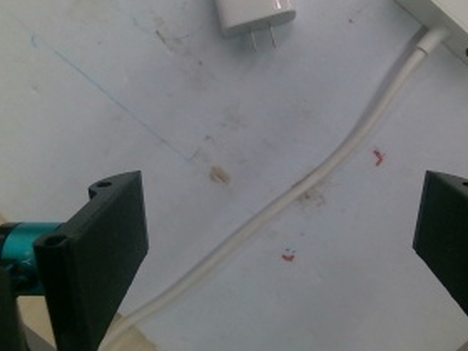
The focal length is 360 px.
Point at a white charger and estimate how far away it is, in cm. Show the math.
Position in the image: (254, 9)
Endpoints: (219, 18), (293, 18)
Size in pixels = 293 - 219 = 74 px
Physical size ≈ 4.8 cm
Depth = focal length * physical size / size in pixels = 360 * 4.8 / 74 = 23.4 cm
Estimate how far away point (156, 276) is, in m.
0.28
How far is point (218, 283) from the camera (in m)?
0.28
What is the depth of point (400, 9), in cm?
23.4
